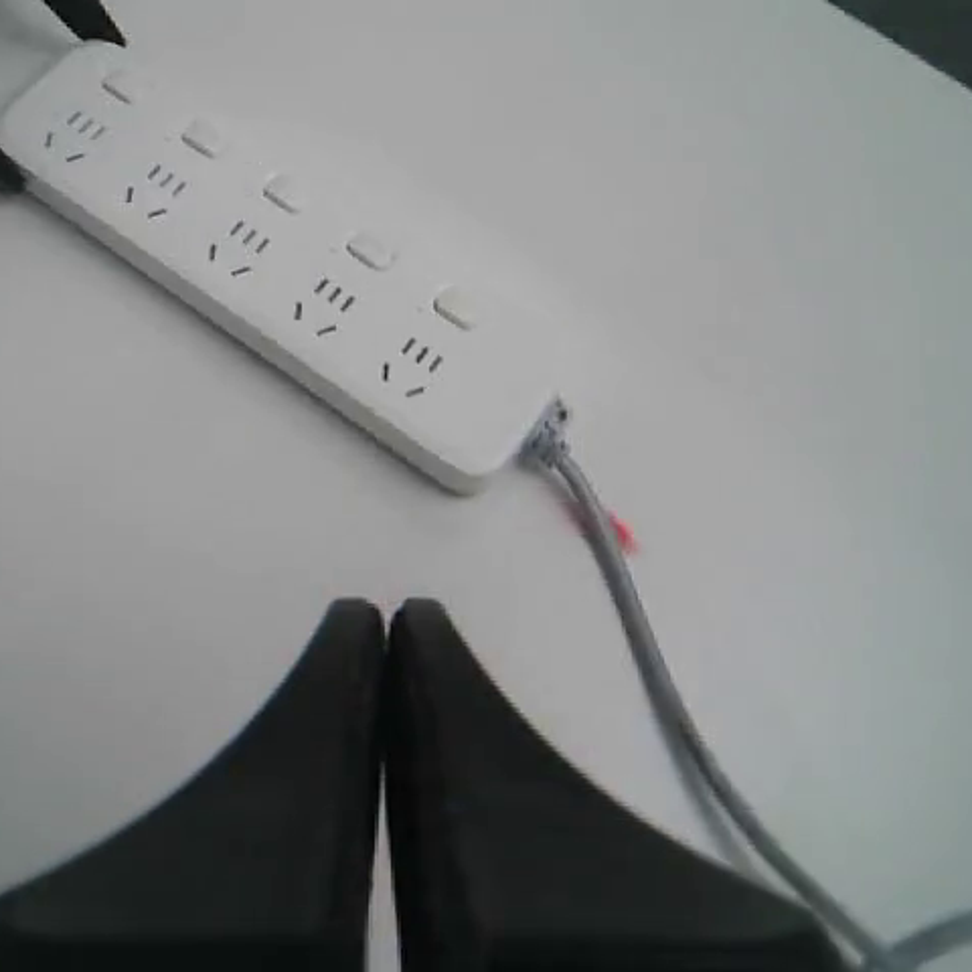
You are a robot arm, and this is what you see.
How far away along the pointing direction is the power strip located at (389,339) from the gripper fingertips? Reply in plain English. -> Projected onto the approach axis, the distance from the fingertips to the power strip comes to 270 mm.
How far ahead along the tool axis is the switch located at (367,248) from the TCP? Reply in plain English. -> The approach depth from the fingertips to the switch located at (367,248) is about 298 mm.
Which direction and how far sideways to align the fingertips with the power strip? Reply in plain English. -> The side-to-side move that centers the gripper on the power strip is 8 mm right.
